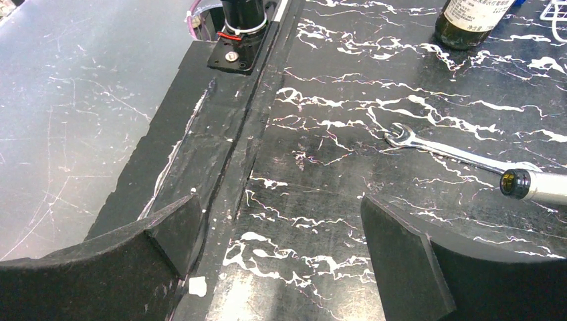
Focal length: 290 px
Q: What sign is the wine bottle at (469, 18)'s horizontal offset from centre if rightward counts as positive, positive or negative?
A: Positive.
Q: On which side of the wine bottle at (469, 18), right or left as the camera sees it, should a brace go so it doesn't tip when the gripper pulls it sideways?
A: Left.
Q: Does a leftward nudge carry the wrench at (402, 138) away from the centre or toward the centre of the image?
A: Toward the centre.
